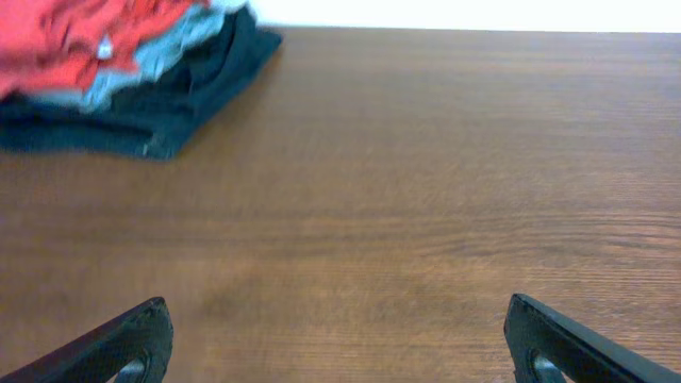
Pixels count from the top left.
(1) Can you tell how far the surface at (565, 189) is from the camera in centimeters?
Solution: 29
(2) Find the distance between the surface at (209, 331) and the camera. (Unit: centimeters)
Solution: 20
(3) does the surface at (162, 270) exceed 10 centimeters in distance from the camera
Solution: Yes.
